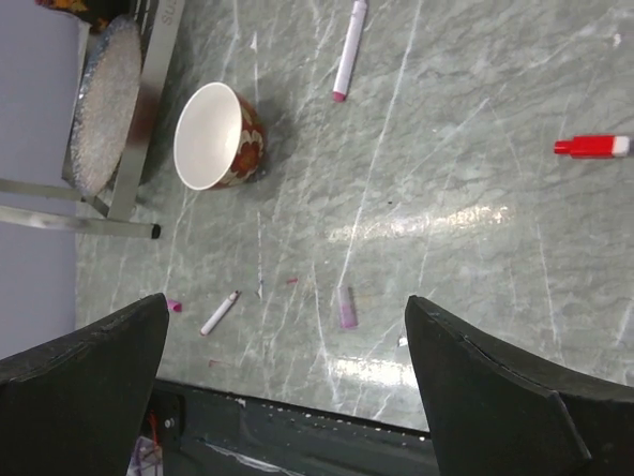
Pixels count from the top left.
Question: Do you know how far the fingertips are from the red cap at 583,147?
Answer: 24.8 cm

